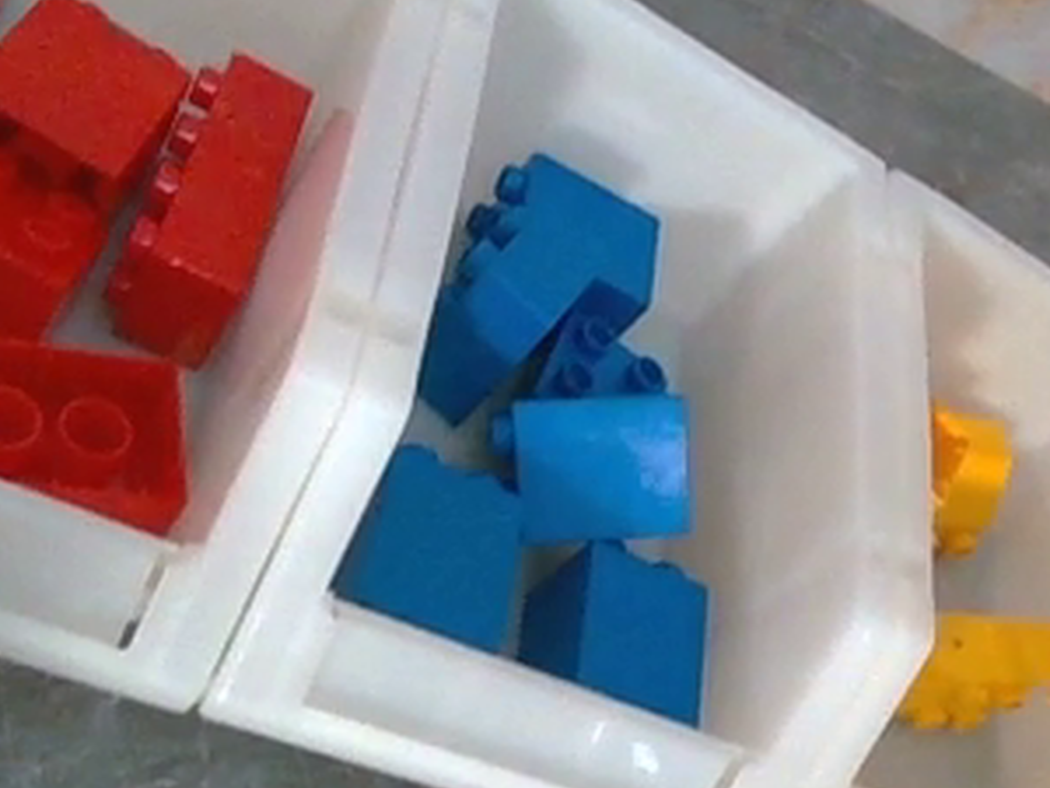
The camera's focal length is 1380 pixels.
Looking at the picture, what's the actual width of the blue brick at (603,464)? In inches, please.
roughly 1.5 inches
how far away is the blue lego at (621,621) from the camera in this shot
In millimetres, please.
roughly 301 millimetres
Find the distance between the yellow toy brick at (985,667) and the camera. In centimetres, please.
roughly 36.8 centimetres
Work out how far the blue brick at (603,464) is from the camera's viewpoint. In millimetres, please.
roughly 305 millimetres
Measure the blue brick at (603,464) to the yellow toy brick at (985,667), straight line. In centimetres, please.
roughly 12.5 centimetres
